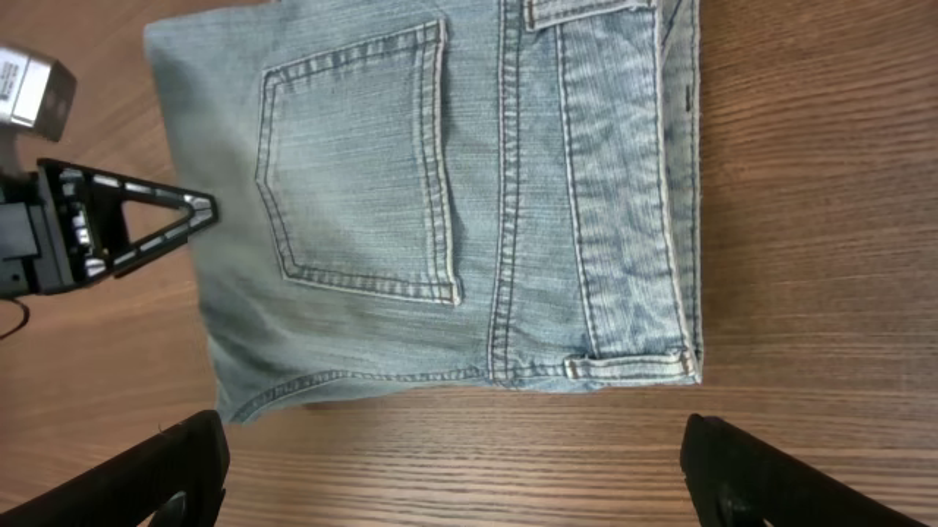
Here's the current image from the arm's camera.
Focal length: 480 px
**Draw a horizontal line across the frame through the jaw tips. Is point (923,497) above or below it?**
Below

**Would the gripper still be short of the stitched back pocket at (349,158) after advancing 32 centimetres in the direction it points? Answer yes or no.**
No

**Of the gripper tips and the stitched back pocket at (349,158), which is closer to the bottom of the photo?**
The gripper tips

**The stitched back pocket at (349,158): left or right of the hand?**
Left

